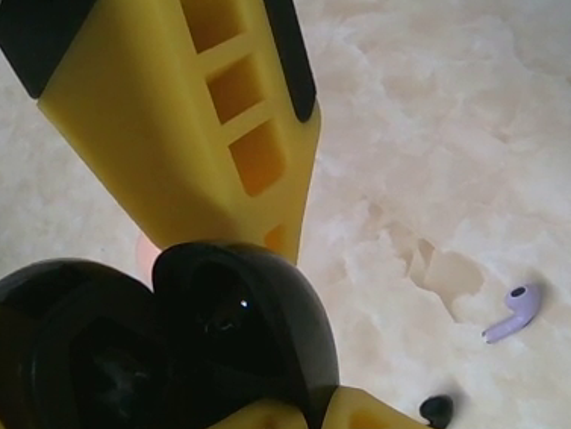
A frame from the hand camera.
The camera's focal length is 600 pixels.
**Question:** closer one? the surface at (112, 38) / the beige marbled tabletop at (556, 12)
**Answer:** surface at (112, 38)

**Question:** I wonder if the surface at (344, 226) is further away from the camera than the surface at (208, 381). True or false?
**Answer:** True

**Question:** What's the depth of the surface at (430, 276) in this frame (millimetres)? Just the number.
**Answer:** 295

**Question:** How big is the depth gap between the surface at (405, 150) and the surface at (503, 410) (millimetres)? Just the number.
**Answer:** 69

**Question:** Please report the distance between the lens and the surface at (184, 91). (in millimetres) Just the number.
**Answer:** 83

